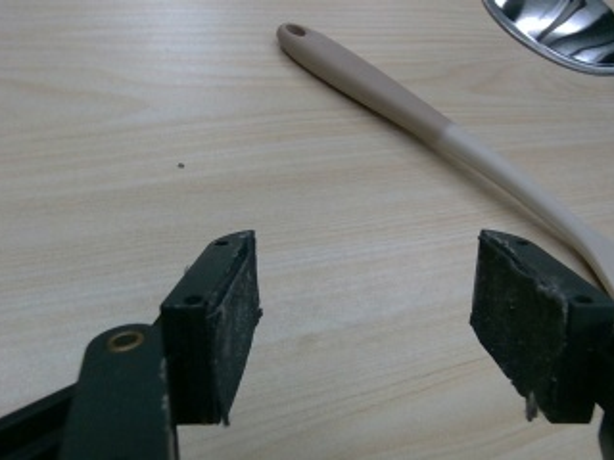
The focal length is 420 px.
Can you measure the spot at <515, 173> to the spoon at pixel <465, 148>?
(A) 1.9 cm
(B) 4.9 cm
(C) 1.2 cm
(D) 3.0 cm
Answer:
D
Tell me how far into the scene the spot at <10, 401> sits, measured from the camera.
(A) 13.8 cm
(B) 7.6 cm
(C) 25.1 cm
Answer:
A
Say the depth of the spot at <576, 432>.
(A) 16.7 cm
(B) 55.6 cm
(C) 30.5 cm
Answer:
A
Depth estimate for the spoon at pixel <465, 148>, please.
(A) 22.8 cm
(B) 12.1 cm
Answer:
A
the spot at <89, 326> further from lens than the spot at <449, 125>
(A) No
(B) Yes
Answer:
A
